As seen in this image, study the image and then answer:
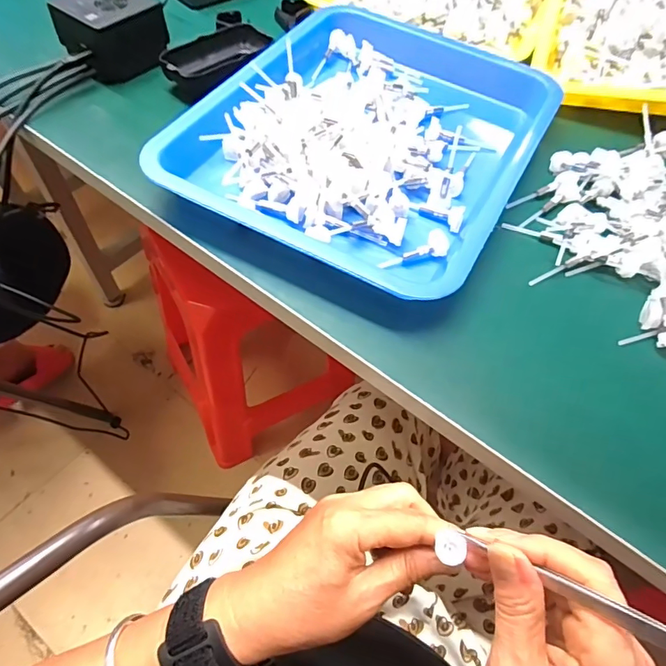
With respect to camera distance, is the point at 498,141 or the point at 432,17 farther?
the point at 432,17

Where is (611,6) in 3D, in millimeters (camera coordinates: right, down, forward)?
(290, -334, 522)

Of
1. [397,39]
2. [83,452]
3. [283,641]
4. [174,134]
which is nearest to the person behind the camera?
[283,641]

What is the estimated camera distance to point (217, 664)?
0.21 meters

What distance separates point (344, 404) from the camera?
0.58m

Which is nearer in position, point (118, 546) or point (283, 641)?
point (283, 641)

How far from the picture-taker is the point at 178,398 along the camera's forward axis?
3.585ft

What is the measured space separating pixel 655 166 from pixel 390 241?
24.7 cm

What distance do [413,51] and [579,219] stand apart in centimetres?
25.8

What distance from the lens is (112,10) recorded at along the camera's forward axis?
451 mm

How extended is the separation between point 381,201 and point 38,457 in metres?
1.01

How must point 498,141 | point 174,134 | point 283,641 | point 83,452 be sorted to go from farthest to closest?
point 83,452 → point 498,141 → point 174,134 → point 283,641

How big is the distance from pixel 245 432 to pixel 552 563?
0.77 m

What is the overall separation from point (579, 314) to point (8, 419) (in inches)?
46.42

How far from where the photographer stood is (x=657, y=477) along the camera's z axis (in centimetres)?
28.4

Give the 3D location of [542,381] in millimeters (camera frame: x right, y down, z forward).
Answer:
(146, 35, 322)

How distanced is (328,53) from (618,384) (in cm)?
42.2

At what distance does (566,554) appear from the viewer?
20.4 cm

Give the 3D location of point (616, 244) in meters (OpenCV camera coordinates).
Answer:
(0.222, -0.067, 0.373)

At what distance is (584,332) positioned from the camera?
337mm

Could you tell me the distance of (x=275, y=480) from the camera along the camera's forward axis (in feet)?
1.56

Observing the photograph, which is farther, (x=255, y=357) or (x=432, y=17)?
(x=255, y=357)

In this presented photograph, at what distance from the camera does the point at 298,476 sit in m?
0.47
